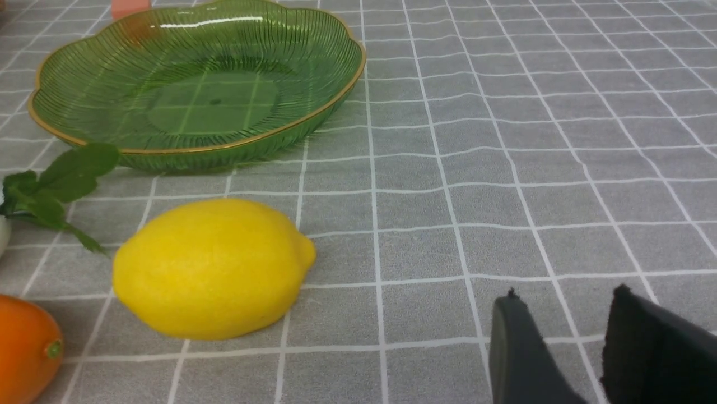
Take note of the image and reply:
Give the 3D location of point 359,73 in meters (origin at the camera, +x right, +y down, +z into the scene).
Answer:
(-0.007, -0.100, 0.370)

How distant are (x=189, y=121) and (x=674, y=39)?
17.56 inches

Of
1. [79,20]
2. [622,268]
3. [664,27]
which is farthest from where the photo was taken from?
[79,20]

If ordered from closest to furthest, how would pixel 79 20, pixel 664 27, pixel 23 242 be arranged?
pixel 23 242 < pixel 664 27 < pixel 79 20

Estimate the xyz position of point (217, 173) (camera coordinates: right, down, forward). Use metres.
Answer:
(-0.104, -0.026, 0.346)

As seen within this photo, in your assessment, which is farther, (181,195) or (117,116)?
(117,116)

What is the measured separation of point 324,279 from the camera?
275 millimetres

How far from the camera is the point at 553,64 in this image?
451mm

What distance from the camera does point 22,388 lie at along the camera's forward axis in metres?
0.200

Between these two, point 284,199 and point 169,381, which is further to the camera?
point 284,199

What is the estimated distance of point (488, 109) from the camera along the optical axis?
399mm

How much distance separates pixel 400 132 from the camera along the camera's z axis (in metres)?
0.379

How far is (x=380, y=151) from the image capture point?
36.1 cm

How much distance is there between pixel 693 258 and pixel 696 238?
1.7cm

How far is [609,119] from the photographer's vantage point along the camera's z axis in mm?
383

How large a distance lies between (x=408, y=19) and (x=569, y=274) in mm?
359

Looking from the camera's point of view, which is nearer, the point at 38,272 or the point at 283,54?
the point at 38,272

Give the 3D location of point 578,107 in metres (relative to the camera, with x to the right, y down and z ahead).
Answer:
(0.162, -0.081, 0.397)

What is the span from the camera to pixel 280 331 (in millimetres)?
251

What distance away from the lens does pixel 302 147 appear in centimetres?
36.8

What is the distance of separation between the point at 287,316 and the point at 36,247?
0.536ft

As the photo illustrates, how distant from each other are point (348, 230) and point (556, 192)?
13.5 centimetres

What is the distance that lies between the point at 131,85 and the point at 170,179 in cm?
14.5
